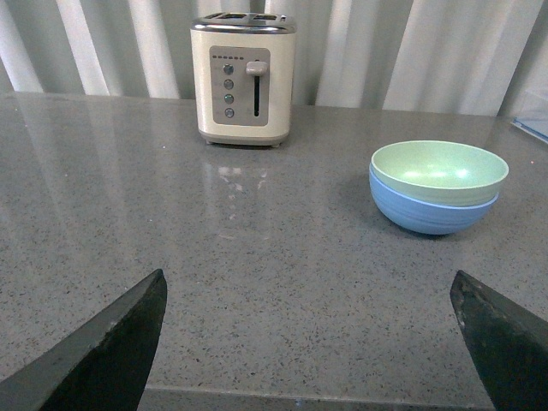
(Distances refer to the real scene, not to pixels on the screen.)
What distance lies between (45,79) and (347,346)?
90.4 cm

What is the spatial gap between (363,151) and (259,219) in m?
0.270

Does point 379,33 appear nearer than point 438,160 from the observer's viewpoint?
No

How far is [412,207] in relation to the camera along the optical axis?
0.335 meters

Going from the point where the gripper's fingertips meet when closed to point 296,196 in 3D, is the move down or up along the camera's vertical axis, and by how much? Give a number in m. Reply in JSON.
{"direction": "up", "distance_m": 0.039}

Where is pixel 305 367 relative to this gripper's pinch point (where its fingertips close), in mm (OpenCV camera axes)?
(13, 88, 136)

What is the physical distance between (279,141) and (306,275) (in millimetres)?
291

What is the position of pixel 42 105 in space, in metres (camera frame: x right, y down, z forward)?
(-0.497, -0.225, 0.726)

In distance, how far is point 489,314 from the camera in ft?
0.275

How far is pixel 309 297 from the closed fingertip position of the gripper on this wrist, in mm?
200

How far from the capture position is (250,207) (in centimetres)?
41.1

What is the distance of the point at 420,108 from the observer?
2.596 feet

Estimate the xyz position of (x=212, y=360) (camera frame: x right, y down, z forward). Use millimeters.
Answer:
(-43, 106, 241)

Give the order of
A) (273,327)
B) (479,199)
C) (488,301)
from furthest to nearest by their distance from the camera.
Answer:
(479,199)
(273,327)
(488,301)

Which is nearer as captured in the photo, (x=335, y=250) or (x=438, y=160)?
(x=335, y=250)

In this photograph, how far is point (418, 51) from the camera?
2.349 feet

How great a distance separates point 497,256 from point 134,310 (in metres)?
0.377

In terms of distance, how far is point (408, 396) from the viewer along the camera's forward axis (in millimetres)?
222

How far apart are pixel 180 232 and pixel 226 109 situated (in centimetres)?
22.9

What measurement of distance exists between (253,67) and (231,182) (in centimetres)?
16.0

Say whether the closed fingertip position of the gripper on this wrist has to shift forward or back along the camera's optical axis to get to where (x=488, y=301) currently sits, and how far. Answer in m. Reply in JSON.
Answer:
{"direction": "back", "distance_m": 0.017}

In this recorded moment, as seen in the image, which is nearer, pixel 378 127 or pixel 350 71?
pixel 378 127

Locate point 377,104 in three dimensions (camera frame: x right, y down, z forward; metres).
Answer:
(0.240, -0.246, 0.791)

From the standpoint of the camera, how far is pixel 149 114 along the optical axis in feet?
2.280

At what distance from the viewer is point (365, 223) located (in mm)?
387

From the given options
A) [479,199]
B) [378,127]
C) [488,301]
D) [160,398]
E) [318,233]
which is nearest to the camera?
[488,301]

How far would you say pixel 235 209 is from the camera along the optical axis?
40.6cm
